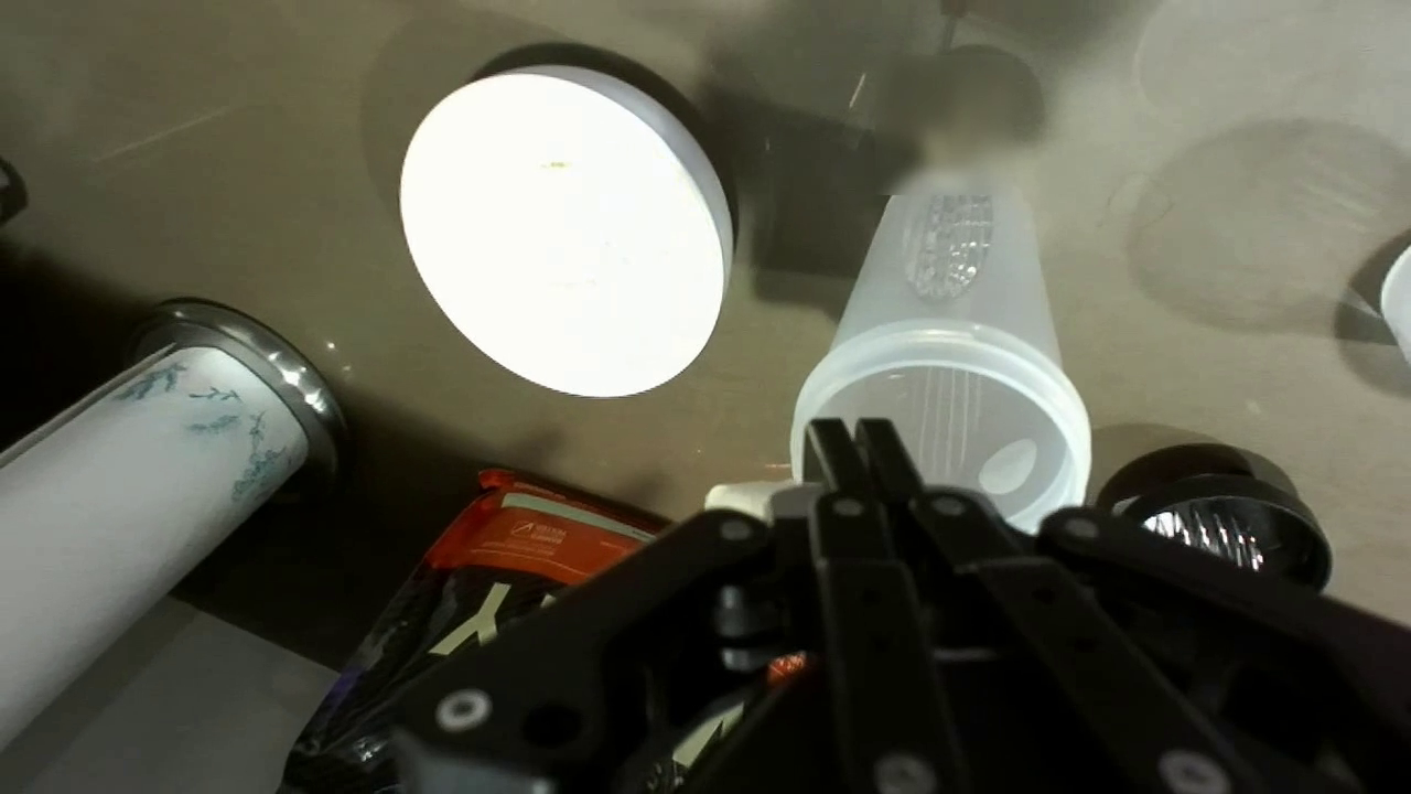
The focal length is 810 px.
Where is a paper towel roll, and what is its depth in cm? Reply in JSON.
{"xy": [135, 481], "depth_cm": 49.6}
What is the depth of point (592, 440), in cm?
54.7
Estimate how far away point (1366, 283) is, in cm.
35.5
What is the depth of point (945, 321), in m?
0.238
